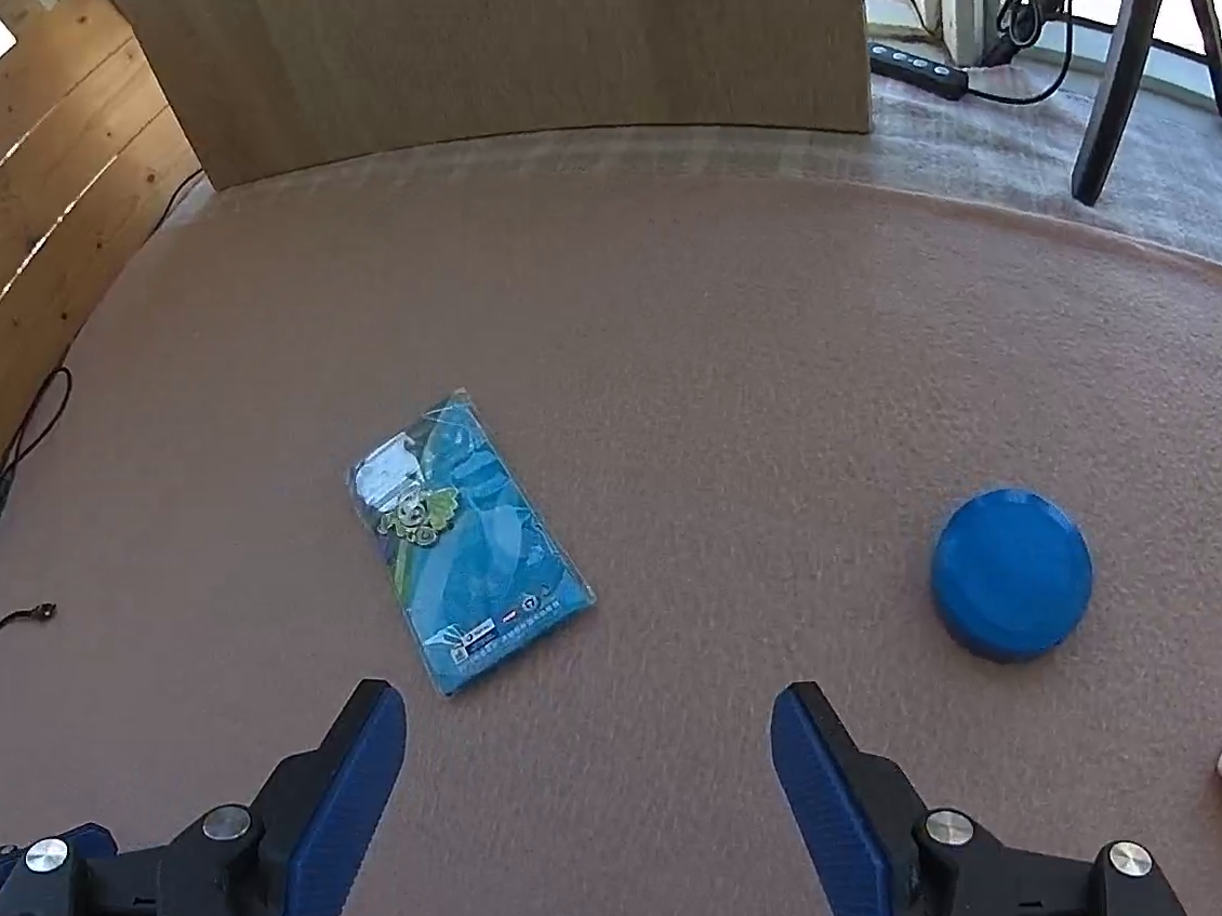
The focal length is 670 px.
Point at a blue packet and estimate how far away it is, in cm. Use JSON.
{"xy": [482, 580], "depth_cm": 21.9}
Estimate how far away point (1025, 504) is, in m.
0.17
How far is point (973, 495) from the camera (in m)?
0.18
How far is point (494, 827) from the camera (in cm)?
18.6
